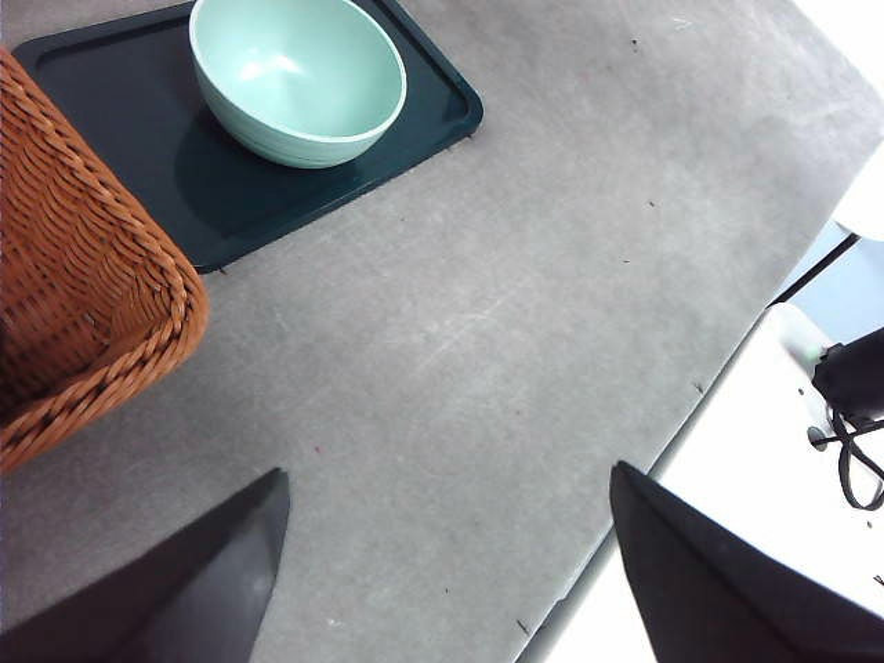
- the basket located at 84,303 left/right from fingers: Left: 17.3 centimetres.
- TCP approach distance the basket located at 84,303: 17.6 centimetres.
